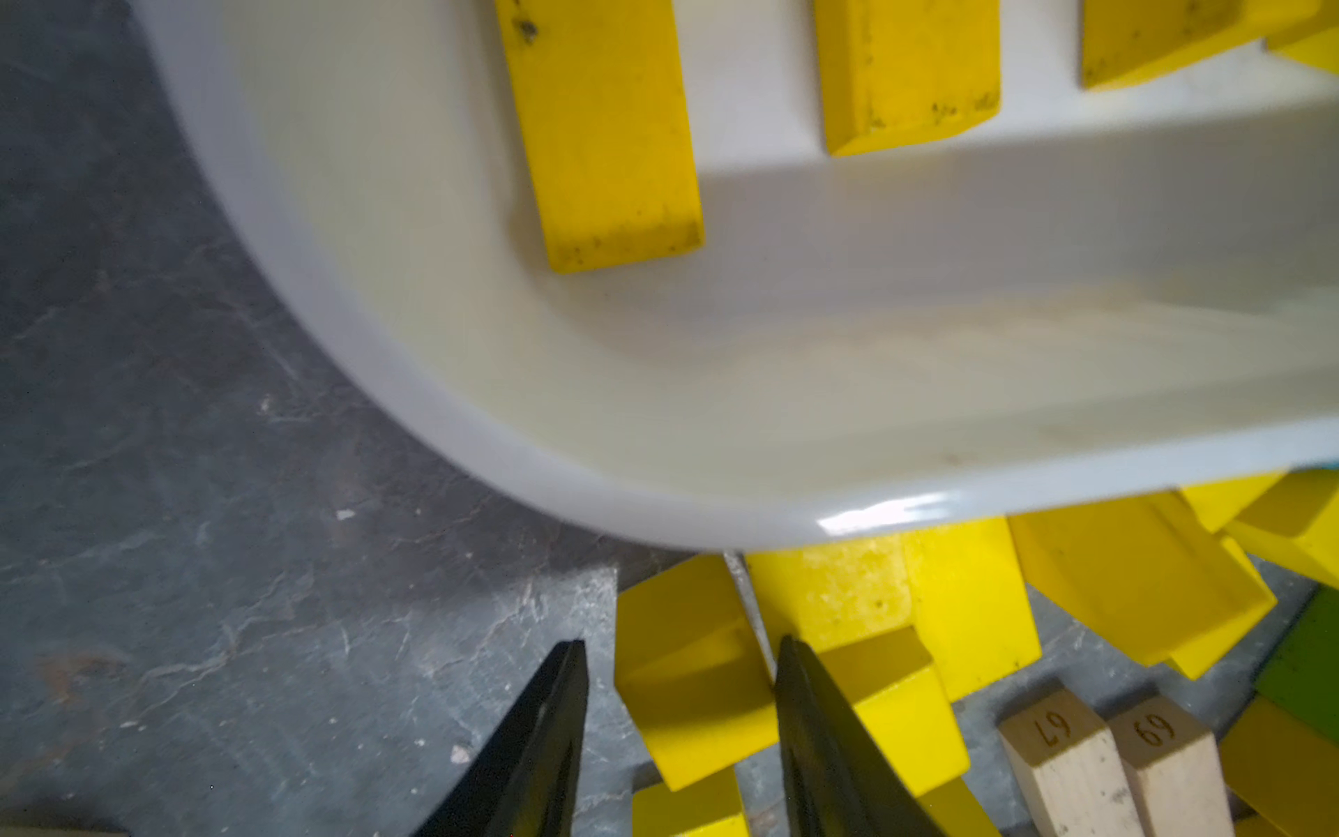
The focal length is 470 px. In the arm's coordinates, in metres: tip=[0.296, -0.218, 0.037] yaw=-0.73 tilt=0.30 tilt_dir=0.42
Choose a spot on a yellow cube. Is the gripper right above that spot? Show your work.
Yellow cube: at (690, 664)
Where the gripper would land: (675, 666)
Offset right in the picture ≈ 0.003 m
Offset up in the picture ≈ 0.000 m
Picture right, in the arm's axes = (cos(yaw), sin(yaw)) = (cos(-0.73), sin(-0.73)) = (0.745, -0.667)
Picture up, in the arm's axes = (-sin(yaw), cos(yaw)) = (0.667, 0.745)
Move = offset right * picture right + offset up * picture up = 0.003 * (0.745, -0.667) + 0.000 * (0.667, 0.745) = (0.002, -0.002) m
New position = tip + move = (0.296, -0.218) + (0.002, -0.002) = (0.298, -0.220) m
Length of the move = sqrt(0.002^2 + (-0.002)^2) = 0.003 m
Lined up (within 0.02 m)? 0.003 < 0.02, so yes
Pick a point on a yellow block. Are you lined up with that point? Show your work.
Yellow block: at (593, 54)
Where the gripper would land: (675, 666)
Offset right in the picture ≈ -0.013 m
Offset up in the picture ≈ 0.108 m
Picture right, in the arm's axes = (cos(yaw), sin(yaw)) = (cos(-0.73), sin(-0.73)) = (0.745, -0.667)
Picture up, in the arm's axes = (-sin(yaw), cos(yaw)) = (0.667, 0.745)
Move = offset right * picture right + offset up * picture up = -0.013 * (0.745, -0.667) + 0.108 * (0.667, 0.745) = (0.062, 0.089) m
New position = tip + move = (0.296, -0.218) + (0.062, 0.089) = (0.358, -0.129) m
Length of the move = sqrt(0.062^2 + 0.089^2) = 0.108 m
Lined up (within 0.02 m)? 0.108 >= 0.02, so no
